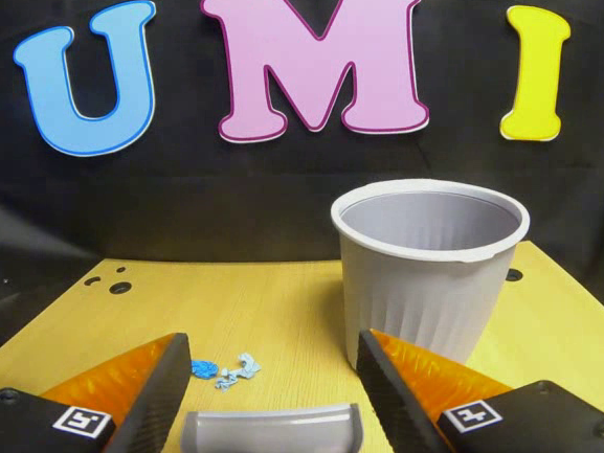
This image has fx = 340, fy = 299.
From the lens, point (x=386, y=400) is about 11cm away.
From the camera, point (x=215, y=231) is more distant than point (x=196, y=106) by 13cm.
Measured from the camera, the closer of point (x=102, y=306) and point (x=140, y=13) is point (x=140, y=13).
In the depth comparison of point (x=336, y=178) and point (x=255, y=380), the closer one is point (x=255, y=380).
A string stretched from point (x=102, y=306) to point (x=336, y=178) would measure 50cm.
